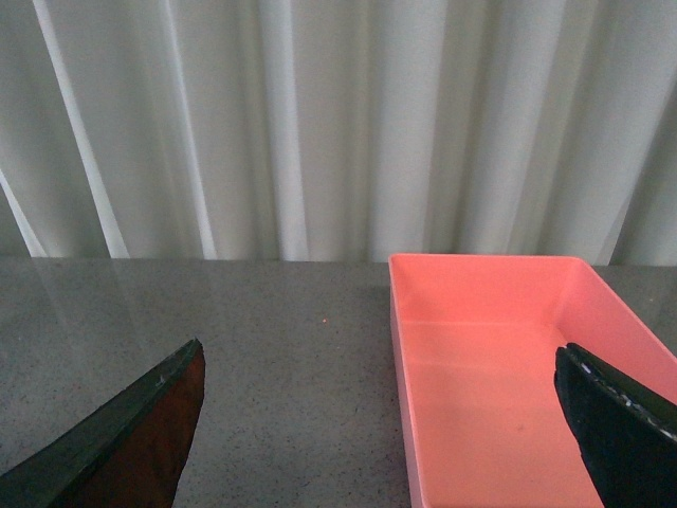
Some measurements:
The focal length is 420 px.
Give the range difference of the spot at pixel 94,79 relative to the spot at pixel 290,382.
a. 58 millimetres
b. 100 millimetres
b.

What's the range from the camera to the spot at pixel 139,470?
a. 75 millimetres
b. 36 millimetres
a.

Which one is closer to the lens, the spot at pixel 76,406 or the spot at pixel 488,16, in this image?
a. the spot at pixel 488,16
b. the spot at pixel 76,406
b.

What depth would a depth sensor at the camera report for the spot at pixel 176,92?
a. 295 millimetres
b. 588 millimetres
b.

I'm wondering how far the spot at pixel 290,382 is from the spot at pixel 94,79.
a. 494 millimetres
b. 817 millimetres
a.

